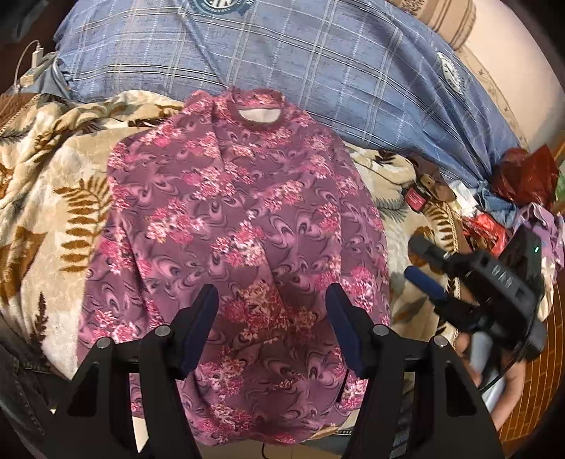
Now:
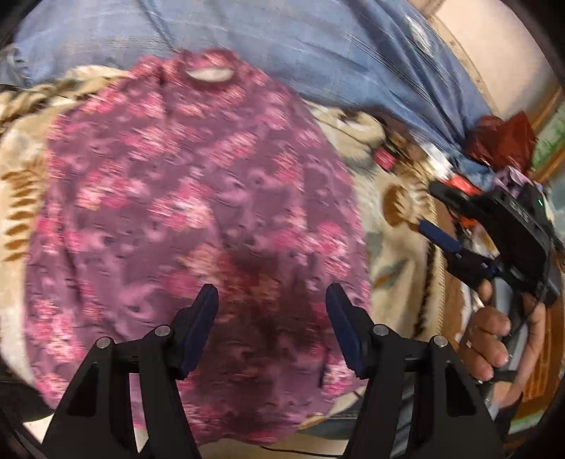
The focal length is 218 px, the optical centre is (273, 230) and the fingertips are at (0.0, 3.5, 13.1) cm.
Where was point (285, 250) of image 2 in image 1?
[323, 289]
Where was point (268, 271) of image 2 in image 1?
[307, 305]
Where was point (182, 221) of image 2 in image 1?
[238, 259]
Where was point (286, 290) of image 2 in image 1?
[320, 321]
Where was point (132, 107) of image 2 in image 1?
[190, 145]
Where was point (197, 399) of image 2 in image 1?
[237, 403]
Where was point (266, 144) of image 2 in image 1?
[311, 193]
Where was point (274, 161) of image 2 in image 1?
[318, 210]
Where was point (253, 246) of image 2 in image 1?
[297, 284]
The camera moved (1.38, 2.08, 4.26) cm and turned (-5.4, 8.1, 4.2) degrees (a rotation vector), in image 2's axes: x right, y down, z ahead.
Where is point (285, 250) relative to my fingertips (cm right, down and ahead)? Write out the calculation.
Match in image 1: (323, 289)
Lens distortion: too large to triangulate
Depth by eye: about 18.9 cm
Right of the camera = (x - centre x) * depth / focal length = (285 - 273) * 18.9 / 218 = 1.0 cm
Down from the camera = (y - centre y) * depth / focal length = (250 - 230) * 18.9 / 218 = 1.7 cm
Offset = (right, down, depth) - fingertips = (1.0, 1.7, 18.9) - (0.0, 3.5, 13.1) = (1.0, -1.8, 5.8) cm
Is that point where the fingertips would close? no
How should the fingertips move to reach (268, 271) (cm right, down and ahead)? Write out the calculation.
Match in image 1: (307, 305)
Lens distortion: too large to triangulate
Depth by eye: about 18.4 cm
Right of the camera = (x - centre x) * depth / focal length = (268 - 273) * 18.4 / 218 = -0.4 cm
Down from the camera = (y - centre y) * depth / focal length = (271 - 230) * 18.4 / 218 = 3.5 cm
Offset = (right, down, depth) - fingertips = (-0.4, 3.5, 18.4) - (0.0, 3.5, 13.1) = (-0.4, 0.0, 5.3) cm
Is that point where the fingertips would close? no
